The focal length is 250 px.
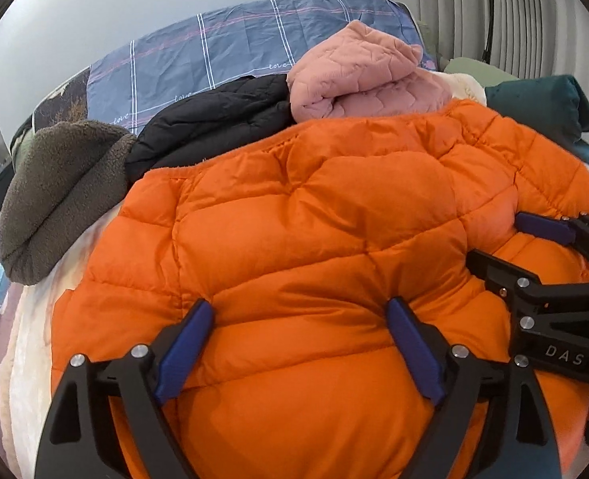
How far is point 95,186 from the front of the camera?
0.231 metres

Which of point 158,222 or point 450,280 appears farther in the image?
point 158,222

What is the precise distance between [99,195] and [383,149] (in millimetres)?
322

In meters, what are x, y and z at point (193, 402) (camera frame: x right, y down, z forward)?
(-0.046, 0.075, 0.087)

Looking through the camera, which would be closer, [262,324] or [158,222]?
[262,324]

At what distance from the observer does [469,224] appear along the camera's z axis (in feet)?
0.391

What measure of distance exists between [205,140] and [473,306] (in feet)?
1.002

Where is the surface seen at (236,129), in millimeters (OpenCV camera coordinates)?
(-72, -134, 274)

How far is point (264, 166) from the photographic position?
15.7 centimetres

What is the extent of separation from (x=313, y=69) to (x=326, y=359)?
32.1cm

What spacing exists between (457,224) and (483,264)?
0.029m

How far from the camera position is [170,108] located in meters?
0.275

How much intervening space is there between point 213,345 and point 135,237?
3.73 inches

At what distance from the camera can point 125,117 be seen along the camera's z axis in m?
0.664

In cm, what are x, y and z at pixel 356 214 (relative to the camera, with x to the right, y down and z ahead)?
(3.3, -1.3, 12.6)

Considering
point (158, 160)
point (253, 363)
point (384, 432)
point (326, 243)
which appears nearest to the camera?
point (384, 432)

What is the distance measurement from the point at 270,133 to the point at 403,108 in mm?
178

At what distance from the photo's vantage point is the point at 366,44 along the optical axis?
24.7 cm

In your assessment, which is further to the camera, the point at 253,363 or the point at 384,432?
the point at 253,363

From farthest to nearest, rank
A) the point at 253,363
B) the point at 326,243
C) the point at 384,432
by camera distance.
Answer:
the point at 326,243
the point at 253,363
the point at 384,432

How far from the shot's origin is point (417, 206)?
12.1 centimetres

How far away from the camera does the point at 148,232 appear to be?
0.486 ft

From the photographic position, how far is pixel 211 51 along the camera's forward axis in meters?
0.689
